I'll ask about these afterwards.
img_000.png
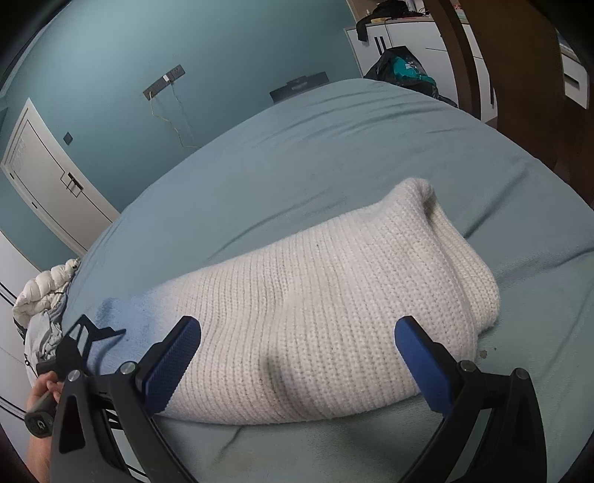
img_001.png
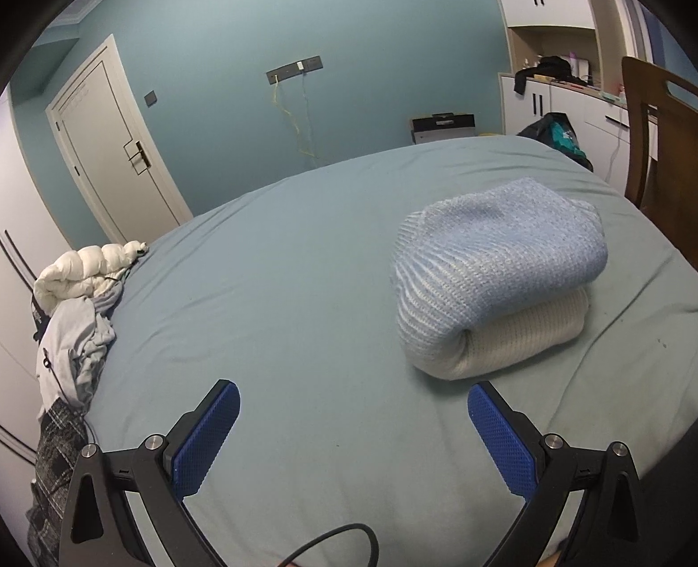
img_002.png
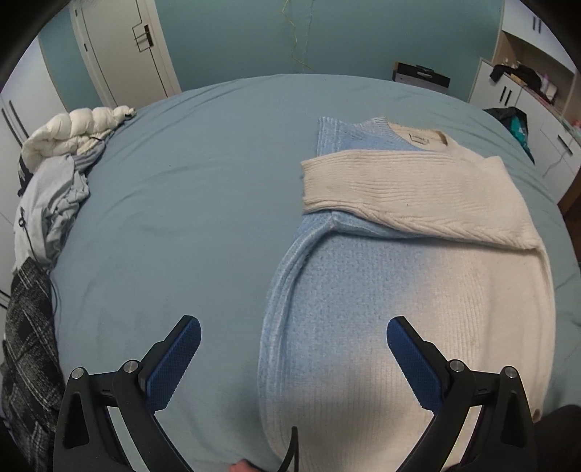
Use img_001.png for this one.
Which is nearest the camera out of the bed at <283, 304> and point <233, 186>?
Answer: the bed at <283, 304>
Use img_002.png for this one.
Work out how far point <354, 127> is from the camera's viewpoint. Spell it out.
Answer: fifteen inches
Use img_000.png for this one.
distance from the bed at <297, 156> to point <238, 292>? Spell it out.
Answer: eleven inches
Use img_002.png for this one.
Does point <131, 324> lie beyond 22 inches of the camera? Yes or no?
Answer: no
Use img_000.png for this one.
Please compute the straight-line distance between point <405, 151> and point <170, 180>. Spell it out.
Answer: twenty-seven inches
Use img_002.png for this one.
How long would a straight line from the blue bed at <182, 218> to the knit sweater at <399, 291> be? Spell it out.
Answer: thirteen inches
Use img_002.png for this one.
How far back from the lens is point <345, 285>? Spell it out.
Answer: ten inches
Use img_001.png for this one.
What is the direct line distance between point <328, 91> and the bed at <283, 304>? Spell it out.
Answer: fifty-seven inches
